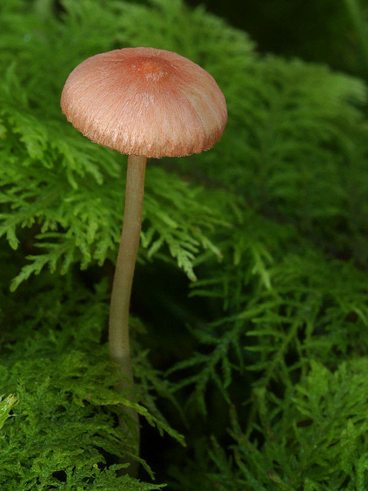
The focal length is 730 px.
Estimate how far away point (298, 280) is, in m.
0.128
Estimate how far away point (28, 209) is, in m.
0.110
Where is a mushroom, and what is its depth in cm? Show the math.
Position in the image: (141, 130)
Edges: (122, 387), (151, 47)
Apparent size = √((151 - 122)² + (387 - 47)²) = 341 px
Physical size ≈ 4.3 cm
Distance = focal length · physical size / apparent size = 730 · 4.3 / 341 = 9.2 cm
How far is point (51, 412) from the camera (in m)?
0.095
